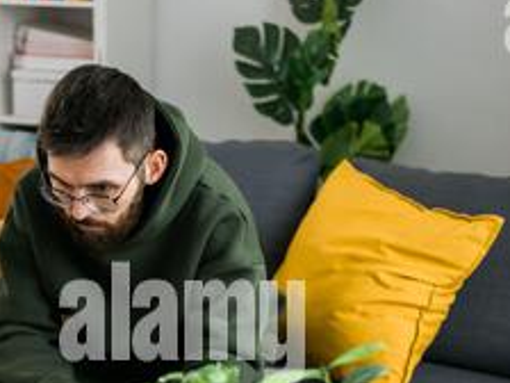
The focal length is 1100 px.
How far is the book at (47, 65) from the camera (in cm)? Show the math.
Endpoints: (12, 59), (92, 62)
True span ≈ 22.1 cm
Span in pixels = sqrt((92 - 12)^2 + (62 - 59)^2) = 80 px
Distance = focal length * true span / span in pixels = 1100 * 22.1 / 80 = 303.9 cm
